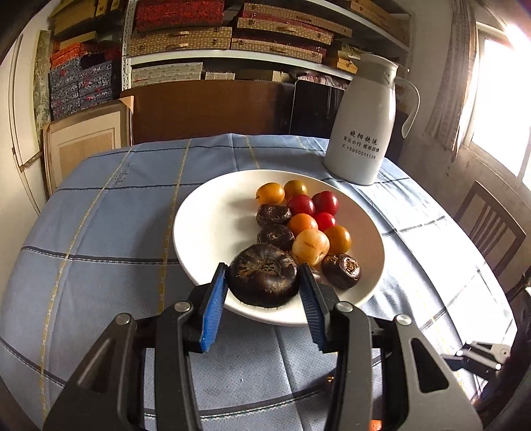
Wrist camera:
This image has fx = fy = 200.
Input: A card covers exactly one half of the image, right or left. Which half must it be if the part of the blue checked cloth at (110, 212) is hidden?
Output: left
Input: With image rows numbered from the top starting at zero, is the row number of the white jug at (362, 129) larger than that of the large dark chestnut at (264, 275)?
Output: no
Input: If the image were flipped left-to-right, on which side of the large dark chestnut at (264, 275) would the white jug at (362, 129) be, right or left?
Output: left
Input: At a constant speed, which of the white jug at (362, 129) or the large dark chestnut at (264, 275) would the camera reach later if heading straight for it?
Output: the white jug
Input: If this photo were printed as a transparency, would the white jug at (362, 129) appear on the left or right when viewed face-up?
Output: right
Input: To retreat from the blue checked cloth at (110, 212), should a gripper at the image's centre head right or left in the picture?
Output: right
